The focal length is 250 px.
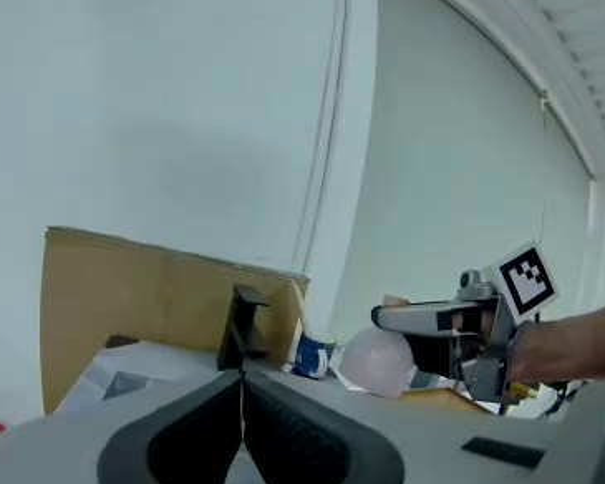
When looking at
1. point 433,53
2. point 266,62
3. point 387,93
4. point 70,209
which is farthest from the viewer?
point 433,53

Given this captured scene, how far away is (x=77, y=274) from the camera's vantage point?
399 millimetres

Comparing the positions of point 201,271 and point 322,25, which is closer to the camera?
point 201,271

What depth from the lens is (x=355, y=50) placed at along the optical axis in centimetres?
64.1

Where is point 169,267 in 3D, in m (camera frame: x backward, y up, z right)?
(-0.477, -0.055, -0.278)

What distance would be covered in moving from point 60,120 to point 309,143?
0.62m

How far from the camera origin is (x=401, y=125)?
3.206ft

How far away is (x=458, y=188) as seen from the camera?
1.13 metres

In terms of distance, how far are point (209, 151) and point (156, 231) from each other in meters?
0.22

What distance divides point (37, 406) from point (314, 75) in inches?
47.00

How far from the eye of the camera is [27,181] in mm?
351

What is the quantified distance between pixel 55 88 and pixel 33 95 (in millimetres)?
65

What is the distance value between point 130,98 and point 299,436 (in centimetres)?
66.9

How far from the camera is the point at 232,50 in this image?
52.8cm

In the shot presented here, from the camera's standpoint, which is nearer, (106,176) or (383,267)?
(106,176)

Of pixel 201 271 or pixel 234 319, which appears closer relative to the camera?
pixel 234 319

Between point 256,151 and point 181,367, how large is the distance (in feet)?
1.63

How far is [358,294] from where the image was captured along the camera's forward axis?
952mm

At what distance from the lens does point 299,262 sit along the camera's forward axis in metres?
0.61

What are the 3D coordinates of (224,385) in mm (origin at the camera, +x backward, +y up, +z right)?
(-86, -57, -28)

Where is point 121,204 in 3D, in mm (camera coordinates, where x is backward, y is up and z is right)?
(-450, 87, -390)

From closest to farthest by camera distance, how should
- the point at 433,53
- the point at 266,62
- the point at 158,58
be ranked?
the point at 158,58
the point at 266,62
the point at 433,53

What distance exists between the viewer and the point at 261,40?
554 mm
